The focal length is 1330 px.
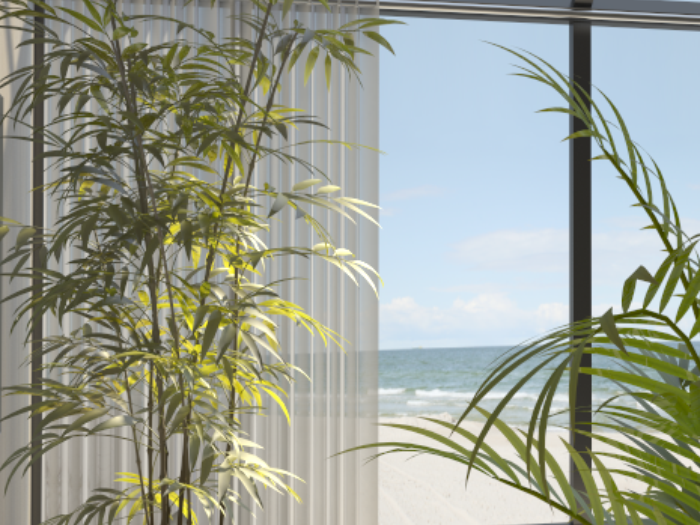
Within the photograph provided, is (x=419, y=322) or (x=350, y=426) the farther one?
(x=419, y=322)

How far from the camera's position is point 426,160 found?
1559 cm

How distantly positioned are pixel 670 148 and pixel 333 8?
440 inches

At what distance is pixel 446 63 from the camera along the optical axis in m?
15.6

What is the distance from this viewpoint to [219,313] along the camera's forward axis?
2.29 meters

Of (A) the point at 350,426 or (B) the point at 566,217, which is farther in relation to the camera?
(B) the point at 566,217

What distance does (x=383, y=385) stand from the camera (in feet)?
51.0

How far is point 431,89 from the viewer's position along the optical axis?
15.6 metres

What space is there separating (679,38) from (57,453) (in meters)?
12.2

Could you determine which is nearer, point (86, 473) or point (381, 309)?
point (86, 473)

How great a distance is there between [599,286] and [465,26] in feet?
11.4

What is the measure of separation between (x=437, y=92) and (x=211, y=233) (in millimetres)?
13379

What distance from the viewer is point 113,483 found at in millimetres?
4941

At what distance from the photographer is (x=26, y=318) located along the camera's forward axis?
473 cm

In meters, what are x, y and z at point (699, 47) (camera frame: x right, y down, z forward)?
(4.14, -2.57, 15.47)

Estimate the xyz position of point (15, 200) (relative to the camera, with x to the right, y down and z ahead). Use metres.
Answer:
(-1.04, -0.20, 4.36)

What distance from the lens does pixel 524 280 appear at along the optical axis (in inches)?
615

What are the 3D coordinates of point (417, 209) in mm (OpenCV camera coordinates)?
(795, -616, 15577)

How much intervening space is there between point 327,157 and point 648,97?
37.0 ft

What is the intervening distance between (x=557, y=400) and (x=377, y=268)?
11.0 m

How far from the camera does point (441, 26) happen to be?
15609mm
